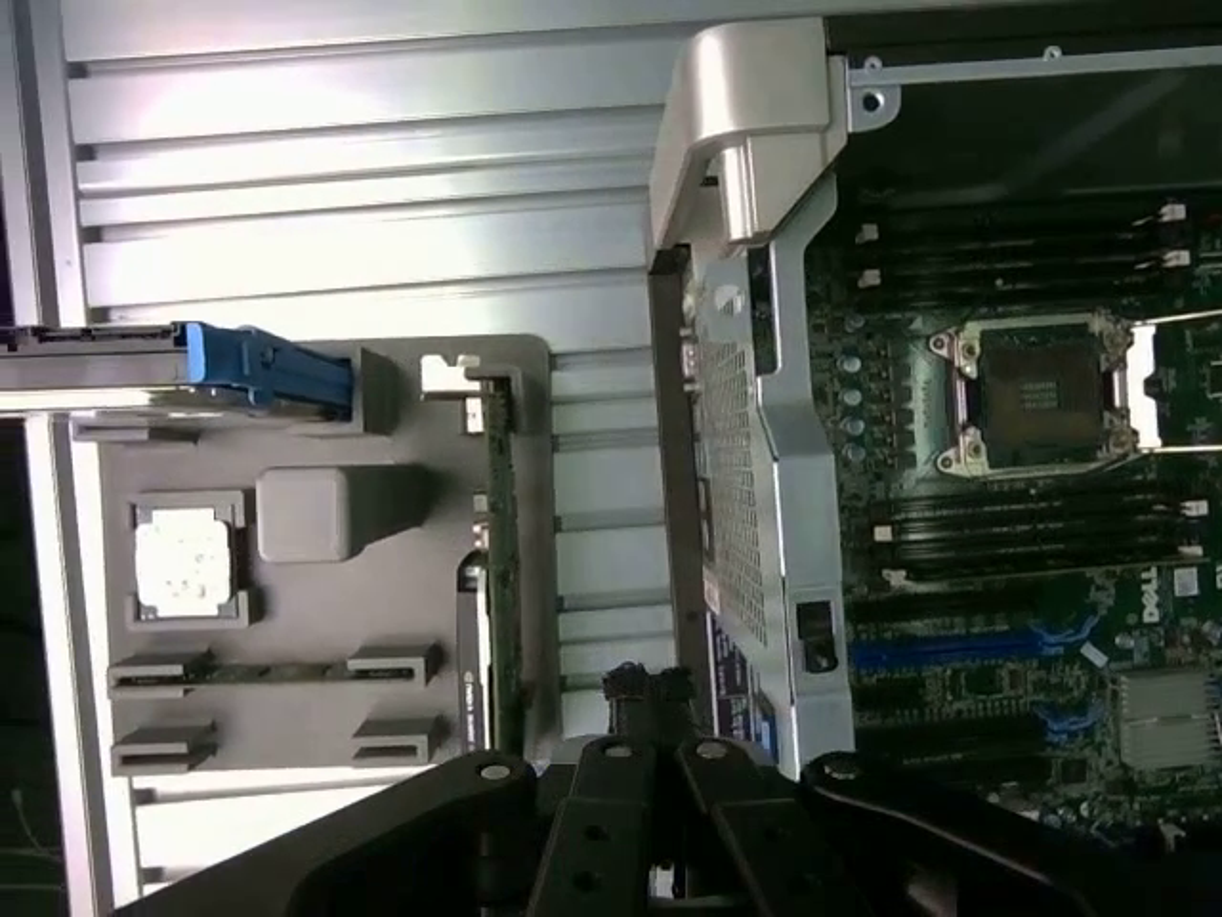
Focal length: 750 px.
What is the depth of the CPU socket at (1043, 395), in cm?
35.6
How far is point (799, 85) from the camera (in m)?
0.20
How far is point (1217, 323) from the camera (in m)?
0.36
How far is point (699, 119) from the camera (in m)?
0.21
